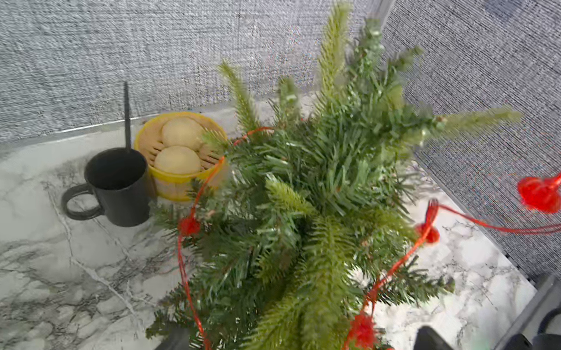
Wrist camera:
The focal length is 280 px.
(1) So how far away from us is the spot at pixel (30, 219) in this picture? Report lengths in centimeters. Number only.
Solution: 44.2
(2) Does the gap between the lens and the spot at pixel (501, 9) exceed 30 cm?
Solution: yes
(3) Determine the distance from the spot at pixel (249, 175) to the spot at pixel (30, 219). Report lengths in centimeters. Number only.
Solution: 42.4
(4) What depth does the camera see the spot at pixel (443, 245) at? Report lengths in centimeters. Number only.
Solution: 57.1
